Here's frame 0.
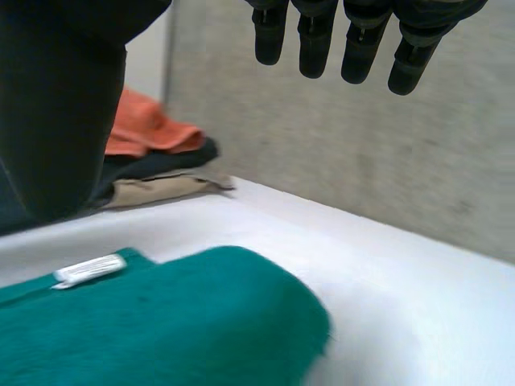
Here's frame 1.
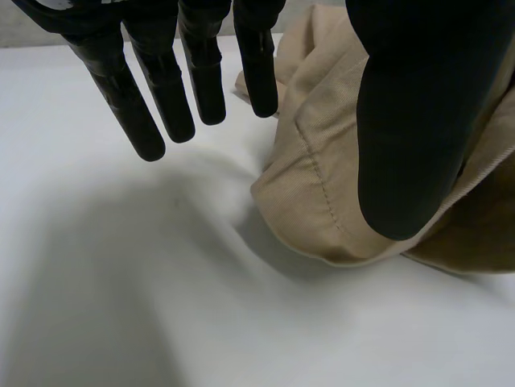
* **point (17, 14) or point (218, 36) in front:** point (17, 14)
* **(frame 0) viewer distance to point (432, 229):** 58 cm
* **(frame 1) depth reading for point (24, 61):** 43 cm
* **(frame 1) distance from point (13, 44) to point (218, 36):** 36 cm
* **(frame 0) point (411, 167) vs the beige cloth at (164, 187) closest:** the beige cloth at (164, 187)
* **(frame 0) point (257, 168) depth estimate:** 78 cm
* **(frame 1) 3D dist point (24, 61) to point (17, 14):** 11 cm
